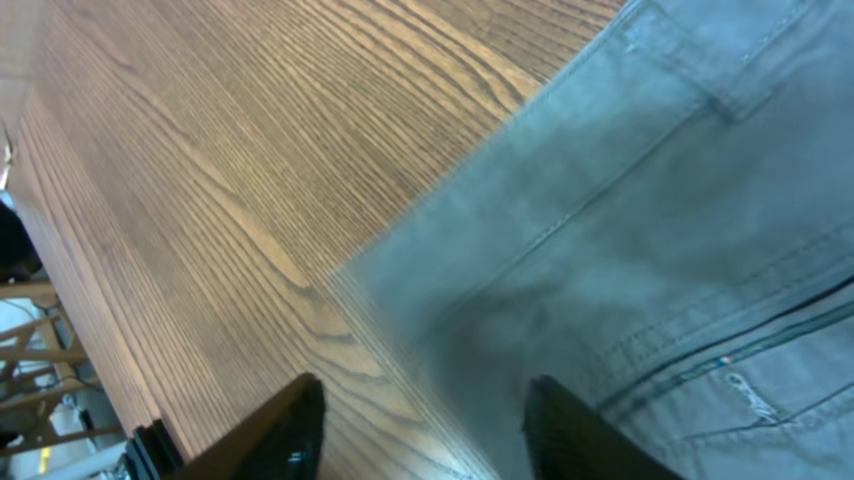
The straight-line distance between the gripper tips and the grey fabric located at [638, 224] is 12 centimetres.
